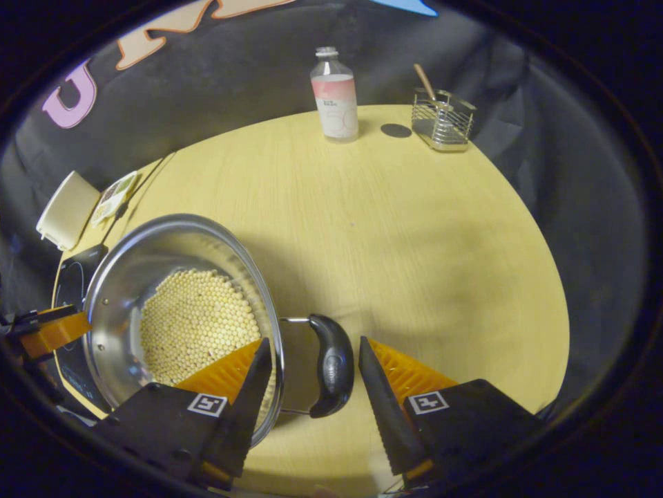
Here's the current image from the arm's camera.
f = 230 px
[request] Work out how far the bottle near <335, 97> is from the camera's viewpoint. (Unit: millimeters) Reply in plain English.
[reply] The camera is separated from the bottle near <335, 97> by 241 mm.
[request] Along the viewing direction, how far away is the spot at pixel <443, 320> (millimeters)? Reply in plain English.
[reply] The spot at pixel <443, 320> sits 185 mm from the camera.
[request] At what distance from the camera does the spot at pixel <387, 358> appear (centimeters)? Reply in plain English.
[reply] The spot at pixel <387, 358> appears at a camera distance of 11.5 cm.
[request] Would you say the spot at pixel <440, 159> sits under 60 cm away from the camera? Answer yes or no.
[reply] Yes
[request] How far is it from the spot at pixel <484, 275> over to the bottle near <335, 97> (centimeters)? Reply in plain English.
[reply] As the crow flies, the spot at pixel <484, 275> to the bottle near <335, 97> is 31.7 cm.
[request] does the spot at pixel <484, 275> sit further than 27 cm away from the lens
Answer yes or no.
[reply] No
